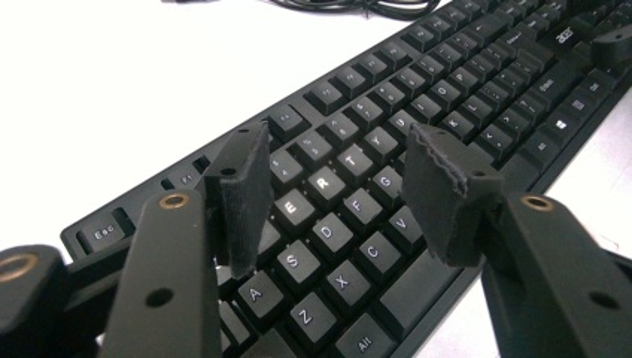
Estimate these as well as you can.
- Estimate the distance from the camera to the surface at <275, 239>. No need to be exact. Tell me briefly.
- 133 mm from the camera.
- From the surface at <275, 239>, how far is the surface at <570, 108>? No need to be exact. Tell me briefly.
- I get 188 mm.
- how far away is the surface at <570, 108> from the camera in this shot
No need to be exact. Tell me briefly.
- The camera is 189 mm from the surface at <570, 108>.
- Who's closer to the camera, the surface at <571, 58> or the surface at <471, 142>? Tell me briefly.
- The surface at <471, 142> is in front.
